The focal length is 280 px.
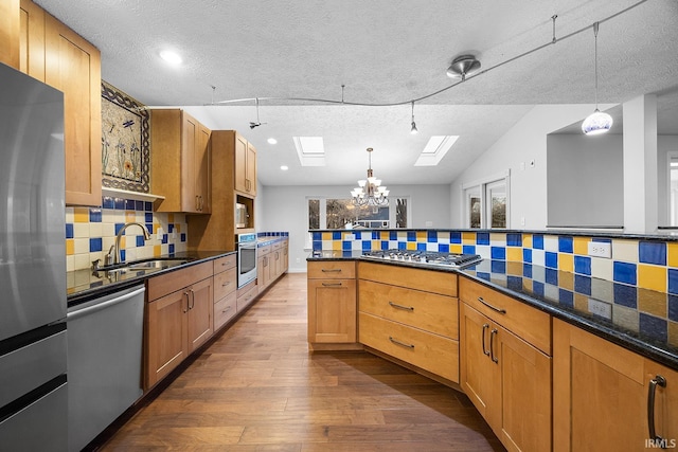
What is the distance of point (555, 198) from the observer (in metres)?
3.61

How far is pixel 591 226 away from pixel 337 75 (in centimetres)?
340

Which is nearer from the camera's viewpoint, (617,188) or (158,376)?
(158,376)

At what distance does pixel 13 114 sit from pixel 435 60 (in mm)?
2138

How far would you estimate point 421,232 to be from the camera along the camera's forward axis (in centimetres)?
262

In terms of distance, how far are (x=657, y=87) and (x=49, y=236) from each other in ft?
13.7

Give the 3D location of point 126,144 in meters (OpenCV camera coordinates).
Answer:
(-1.80, -0.69, 2.37)

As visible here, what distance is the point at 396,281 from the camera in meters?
2.10

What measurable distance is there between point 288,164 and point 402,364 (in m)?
4.58

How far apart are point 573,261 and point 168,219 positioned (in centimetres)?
347

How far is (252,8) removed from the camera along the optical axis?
1.44 metres

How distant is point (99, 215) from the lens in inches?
82.7

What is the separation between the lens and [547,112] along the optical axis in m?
3.66

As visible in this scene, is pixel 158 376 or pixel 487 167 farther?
pixel 487 167

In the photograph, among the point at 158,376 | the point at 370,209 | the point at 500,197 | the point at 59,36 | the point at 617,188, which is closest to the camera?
the point at 59,36

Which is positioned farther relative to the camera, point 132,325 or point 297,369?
point 297,369

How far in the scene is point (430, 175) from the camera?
647cm

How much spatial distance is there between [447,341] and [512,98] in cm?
220

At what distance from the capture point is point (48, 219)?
997 millimetres

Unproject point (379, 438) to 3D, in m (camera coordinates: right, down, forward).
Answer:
(0.22, 1.13, 1.47)

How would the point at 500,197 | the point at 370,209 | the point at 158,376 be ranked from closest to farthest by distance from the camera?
the point at 158,376, the point at 500,197, the point at 370,209

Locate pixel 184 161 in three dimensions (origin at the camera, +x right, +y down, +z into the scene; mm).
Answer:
(-1512, -634, 2734)

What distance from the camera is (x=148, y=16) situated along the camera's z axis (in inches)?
58.1
